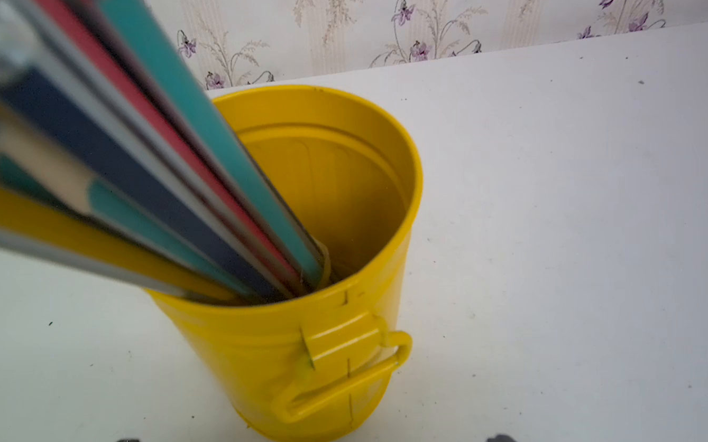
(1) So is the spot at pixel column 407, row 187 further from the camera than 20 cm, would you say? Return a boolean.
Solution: False
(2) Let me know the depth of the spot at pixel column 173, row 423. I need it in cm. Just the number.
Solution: 16
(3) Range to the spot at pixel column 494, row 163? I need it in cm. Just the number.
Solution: 28
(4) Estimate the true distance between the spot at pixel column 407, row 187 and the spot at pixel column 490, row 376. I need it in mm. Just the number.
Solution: 118
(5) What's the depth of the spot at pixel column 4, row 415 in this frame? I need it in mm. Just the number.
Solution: 162
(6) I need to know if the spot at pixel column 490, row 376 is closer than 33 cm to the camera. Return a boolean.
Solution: True
